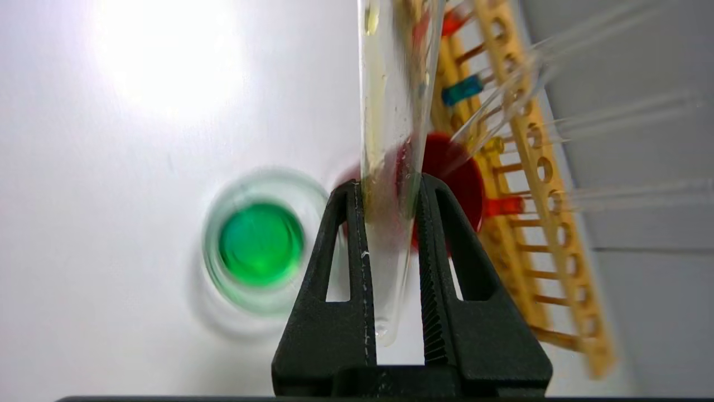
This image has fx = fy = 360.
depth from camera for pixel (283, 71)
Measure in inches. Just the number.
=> 10.9
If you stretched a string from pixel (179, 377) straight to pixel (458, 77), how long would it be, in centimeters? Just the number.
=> 33.9
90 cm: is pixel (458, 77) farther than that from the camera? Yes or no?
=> No.
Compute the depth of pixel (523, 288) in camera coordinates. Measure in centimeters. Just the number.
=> 38.7
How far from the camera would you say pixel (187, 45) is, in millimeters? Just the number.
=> 241
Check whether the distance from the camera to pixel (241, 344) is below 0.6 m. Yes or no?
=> Yes.
